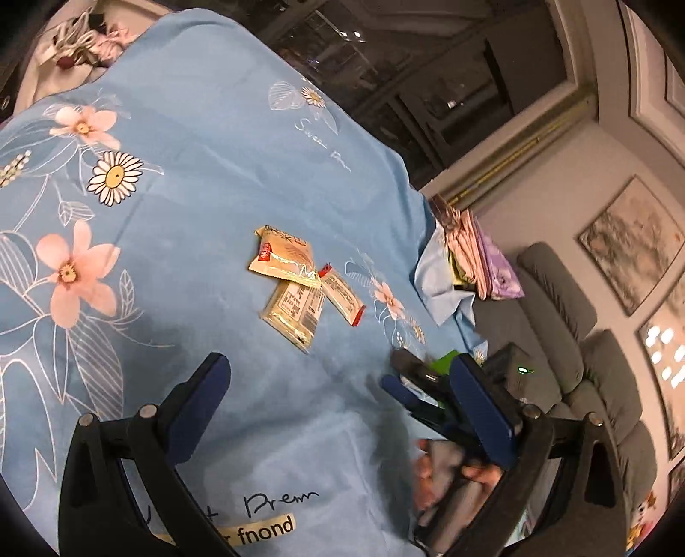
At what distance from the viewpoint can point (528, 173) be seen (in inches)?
52.33

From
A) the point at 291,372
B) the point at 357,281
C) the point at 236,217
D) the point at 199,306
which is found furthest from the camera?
the point at 357,281

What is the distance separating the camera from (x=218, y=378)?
97mm

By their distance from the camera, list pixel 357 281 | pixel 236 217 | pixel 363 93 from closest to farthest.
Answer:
pixel 236 217 < pixel 357 281 < pixel 363 93

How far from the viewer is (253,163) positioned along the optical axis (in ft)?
1.352

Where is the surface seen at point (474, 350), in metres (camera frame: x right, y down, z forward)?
(0.444, 0.235, 0.788)

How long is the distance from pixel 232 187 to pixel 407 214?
0.515 meters

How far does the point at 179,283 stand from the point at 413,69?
129.3 cm

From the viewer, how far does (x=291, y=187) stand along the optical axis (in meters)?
0.481

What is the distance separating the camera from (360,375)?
1.036 feet

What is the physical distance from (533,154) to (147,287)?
6.077ft

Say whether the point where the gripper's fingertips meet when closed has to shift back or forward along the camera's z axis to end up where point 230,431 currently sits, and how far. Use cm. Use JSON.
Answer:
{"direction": "forward", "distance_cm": 2.2}

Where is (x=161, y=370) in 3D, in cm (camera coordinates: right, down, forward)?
(-12.3, 6.1, 14.0)

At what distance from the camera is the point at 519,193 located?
4.475 feet

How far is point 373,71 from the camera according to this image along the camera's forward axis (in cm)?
92.1

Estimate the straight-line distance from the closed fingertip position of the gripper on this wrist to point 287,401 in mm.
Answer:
117

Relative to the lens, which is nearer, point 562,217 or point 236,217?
point 236,217

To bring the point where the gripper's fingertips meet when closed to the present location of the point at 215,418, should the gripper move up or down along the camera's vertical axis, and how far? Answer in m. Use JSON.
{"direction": "down", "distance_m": 0.062}

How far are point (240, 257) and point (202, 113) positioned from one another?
28.1 cm

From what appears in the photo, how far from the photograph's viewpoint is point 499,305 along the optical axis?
3.150 ft

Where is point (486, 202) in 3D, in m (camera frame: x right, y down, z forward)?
(0.883, -0.480, 1.402)

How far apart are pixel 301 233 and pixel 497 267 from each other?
3.088 ft

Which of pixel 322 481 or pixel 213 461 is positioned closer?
pixel 213 461

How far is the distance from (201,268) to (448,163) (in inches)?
63.90

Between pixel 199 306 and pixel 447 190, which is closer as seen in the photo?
pixel 199 306

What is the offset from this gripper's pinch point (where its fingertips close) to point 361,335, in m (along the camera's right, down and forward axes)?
(0.027, 0.045, 0.249)

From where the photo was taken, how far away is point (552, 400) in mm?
728
